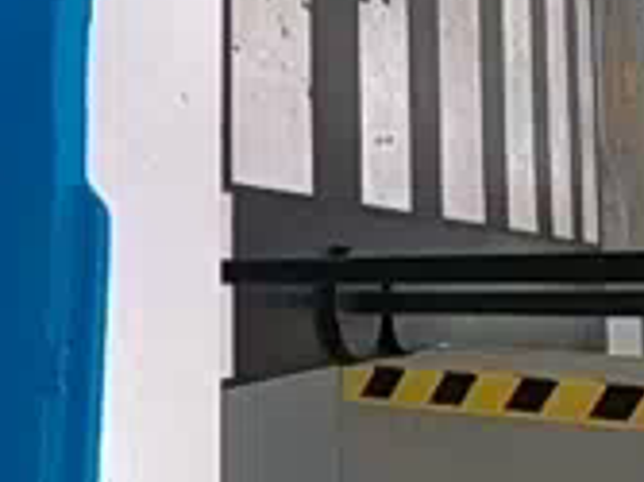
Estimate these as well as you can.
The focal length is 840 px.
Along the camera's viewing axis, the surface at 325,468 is 222.2 centimeters out.
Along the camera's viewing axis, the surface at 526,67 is 435.7 centimeters out.
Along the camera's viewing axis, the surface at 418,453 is 223.2 centimeters out.
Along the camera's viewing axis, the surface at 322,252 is 224.5 centimeters out.
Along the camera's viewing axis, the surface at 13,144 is 22.7 centimeters out.
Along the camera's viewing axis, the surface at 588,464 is 206.4 centimeters out.
